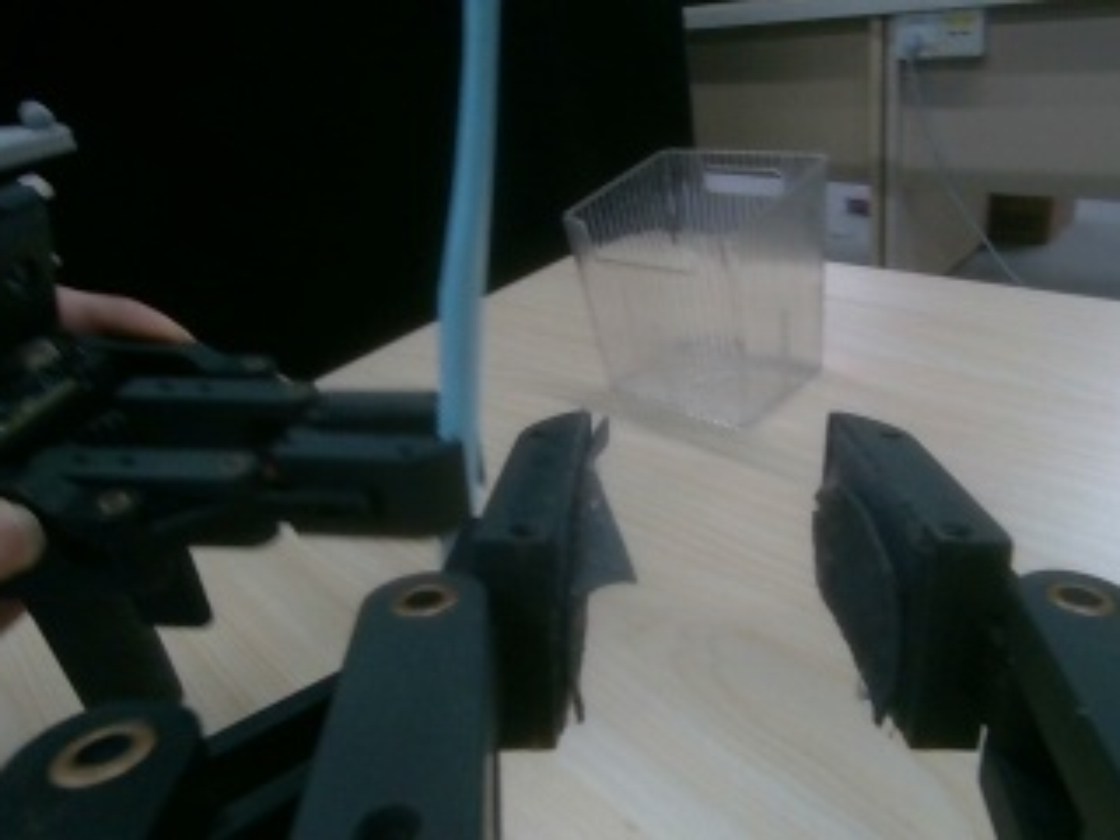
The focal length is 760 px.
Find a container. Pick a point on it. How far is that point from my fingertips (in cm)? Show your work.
Where the fingertips would meet: pixel (699, 464), depth ~ 11.2 cm
Container: pixel (705, 344), depth ~ 37.4 cm
Ahead = object depth - fingertip depth = 37.4 - 11.2 = 26.2 cm
Right of the fingertips ~ 2.4 cm
Down from the fingertips ~ -4.3 cm
Total distance = sqrt(ahead**2 + right**2 + down**2) = sqrt(26.2**2 + 2.4**2 + (-4.3)**2) = 26.7 cm
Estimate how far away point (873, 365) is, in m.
0.426
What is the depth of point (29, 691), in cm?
30.6
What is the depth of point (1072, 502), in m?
0.309
